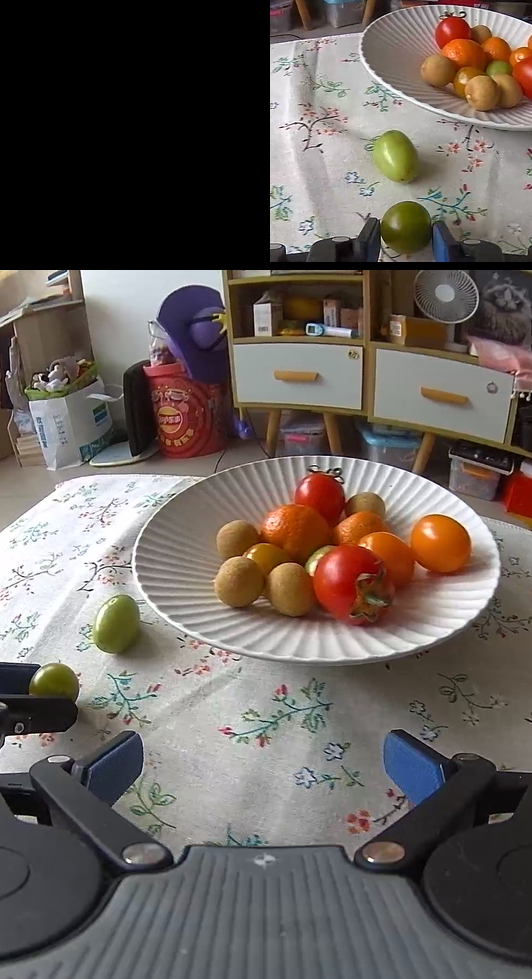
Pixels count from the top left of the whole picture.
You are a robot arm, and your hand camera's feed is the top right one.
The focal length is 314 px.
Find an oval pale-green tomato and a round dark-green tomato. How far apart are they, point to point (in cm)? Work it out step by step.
Oval pale-green tomato: at (395, 156), depth ≈ 18.9 cm
Round dark-green tomato: at (405, 227), depth ≈ 14.7 cm
Gap across the image ≈ 3.4 cm
Depth gap = 18.9 - 14.7 = 4.2 cm
Total distance = √(gap across the image² + depth gap²) = √(3.4² + 4.2²) = 5.4 cm
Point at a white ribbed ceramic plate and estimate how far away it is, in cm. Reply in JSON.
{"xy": [390, 52], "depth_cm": 26.0}
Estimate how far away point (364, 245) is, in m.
0.112
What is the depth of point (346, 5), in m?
1.057
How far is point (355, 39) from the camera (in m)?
0.331
